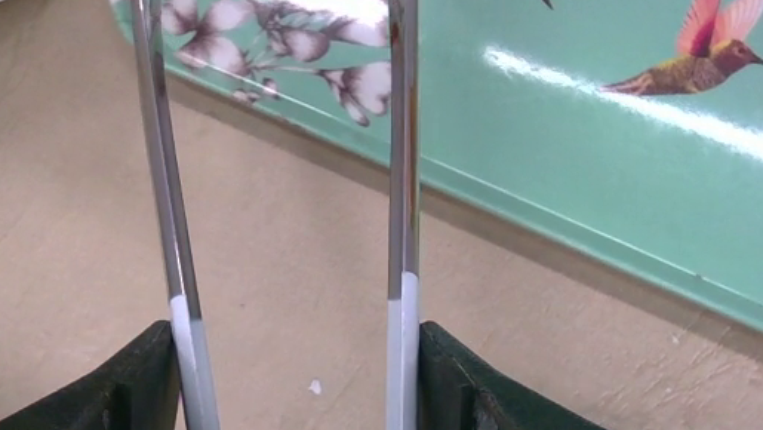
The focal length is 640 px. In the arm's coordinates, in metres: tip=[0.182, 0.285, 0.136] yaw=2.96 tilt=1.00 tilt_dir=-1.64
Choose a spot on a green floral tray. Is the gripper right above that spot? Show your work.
Green floral tray: pixel (722, 169)
Where the gripper would land: (353, 331)
Gap right in the image ~ 0.144 m
Gap up in the image ~ 0.061 m
Image right, in the arm's axes = (cos(yaw), sin(yaw)) = (cos(2.96), sin(2.96)) = (-0.984, 0.181)
Image up, in the arm's axes = (-sin(yaw), cos(yaw)) = (-0.181, -0.984)
Move = gap right * image right + gap up * image up = 0.144 * (-0.984, 0.181) + 0.061 * (-0.181, -0.984) = (-0.153, -0.034) m
New position = tip + move = (0.182, 0.285) + (-0.153, -0.034) = (0.029, 0.251) m
Distance to move = sqrt((-0.153)**2 + (-0.034)**2) = 0.157 m
Lined up (within 0.02 m)? 0.157 >= 0.02, so no
